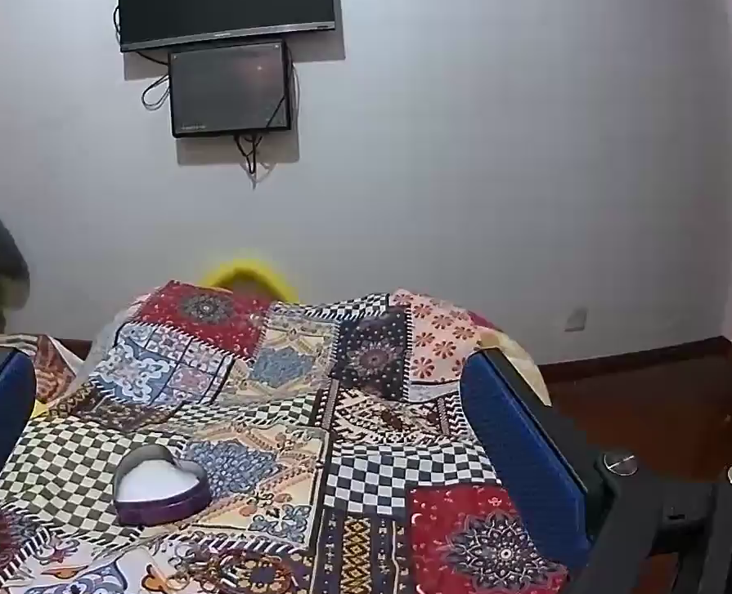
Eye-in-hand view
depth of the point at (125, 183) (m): 1.570
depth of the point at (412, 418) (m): 0.737
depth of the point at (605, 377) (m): 1.905
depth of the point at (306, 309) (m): 1.049
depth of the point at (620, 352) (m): 1.890
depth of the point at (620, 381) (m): 1.867
